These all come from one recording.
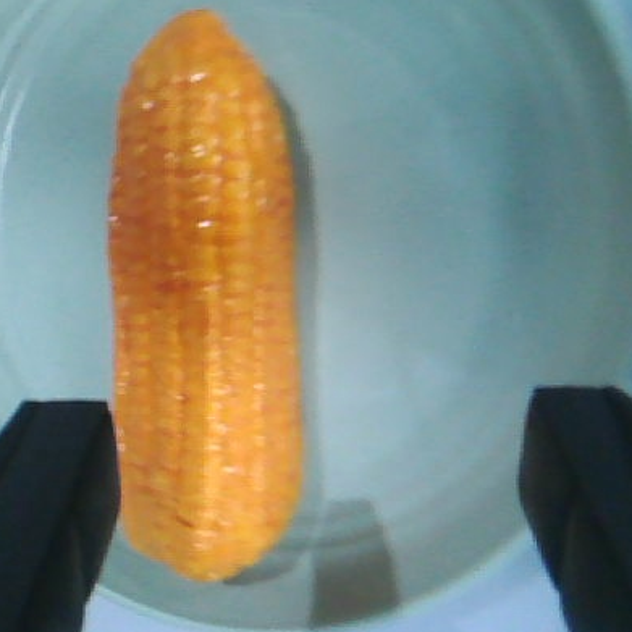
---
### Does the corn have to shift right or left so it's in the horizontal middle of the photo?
right

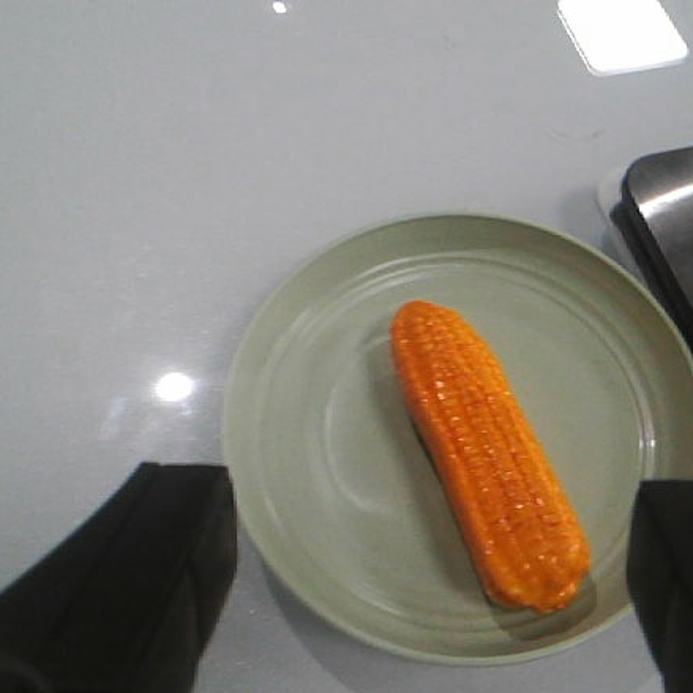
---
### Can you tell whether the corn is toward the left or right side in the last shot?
right

